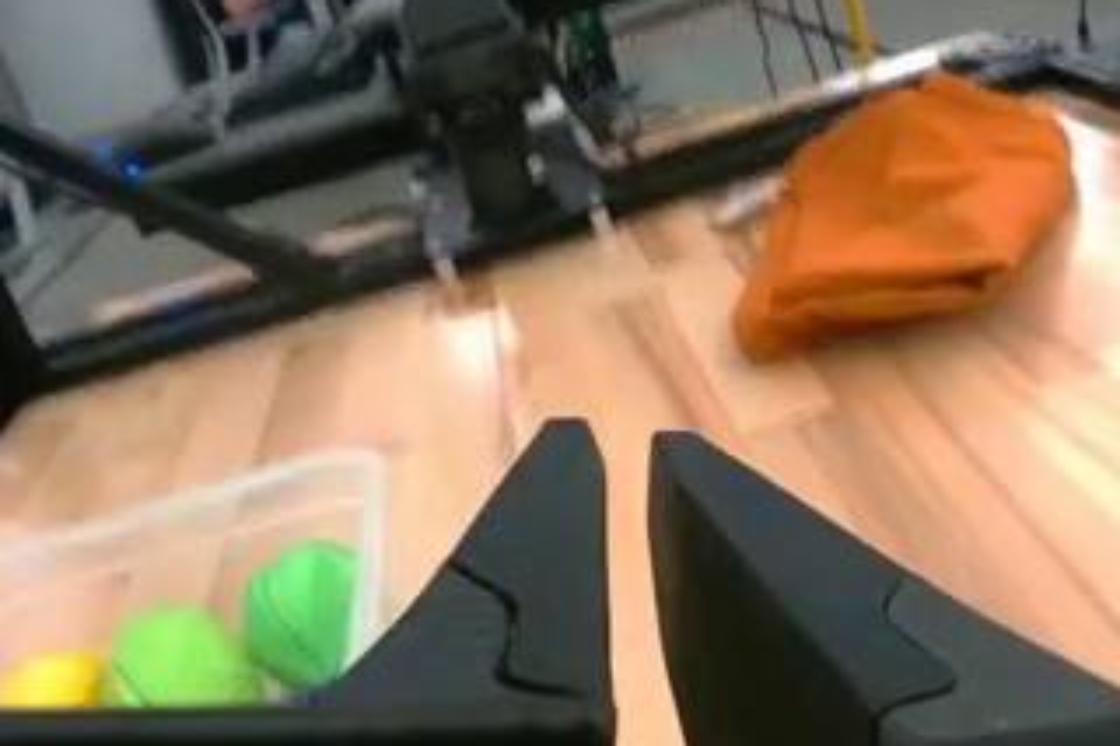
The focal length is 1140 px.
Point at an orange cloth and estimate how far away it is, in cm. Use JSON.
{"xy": [929, 190], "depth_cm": 57.5}
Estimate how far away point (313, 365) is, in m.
0.686
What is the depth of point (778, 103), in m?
0.864
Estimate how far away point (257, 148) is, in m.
1.073
